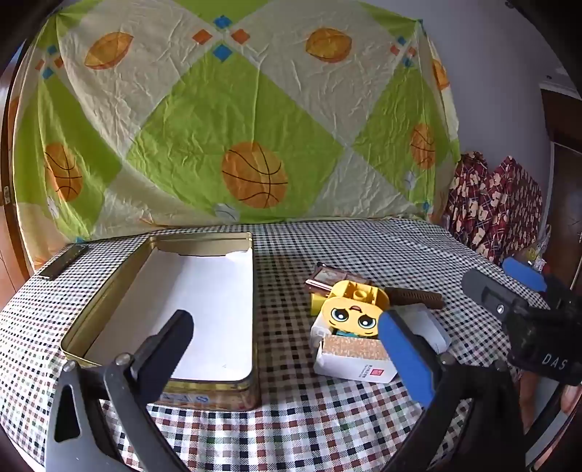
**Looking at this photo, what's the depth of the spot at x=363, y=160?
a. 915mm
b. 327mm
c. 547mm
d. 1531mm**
c

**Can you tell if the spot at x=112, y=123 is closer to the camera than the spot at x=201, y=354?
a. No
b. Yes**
a

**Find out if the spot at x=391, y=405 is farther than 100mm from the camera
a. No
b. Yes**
b

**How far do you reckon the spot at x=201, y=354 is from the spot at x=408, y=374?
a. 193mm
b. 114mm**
a

